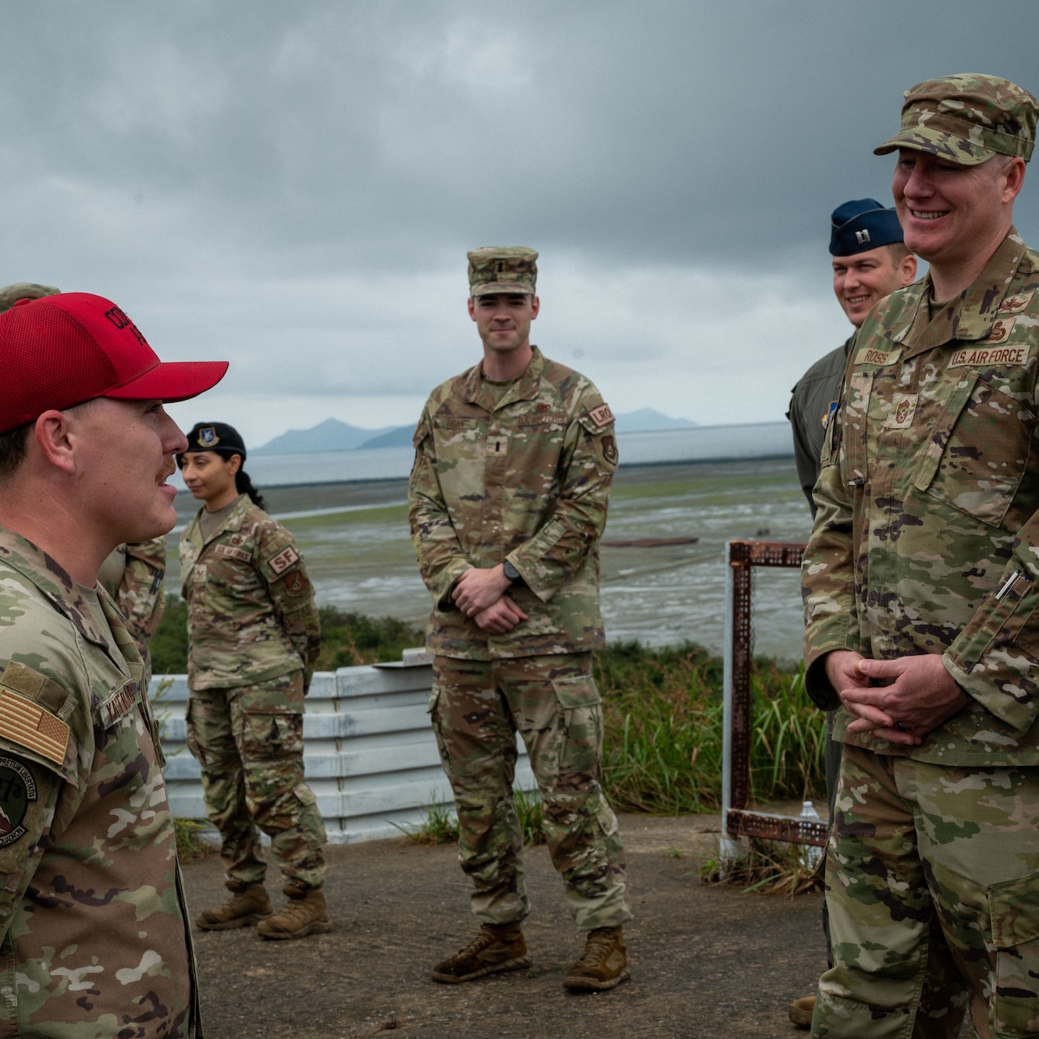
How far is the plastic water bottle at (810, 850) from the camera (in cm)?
608.6
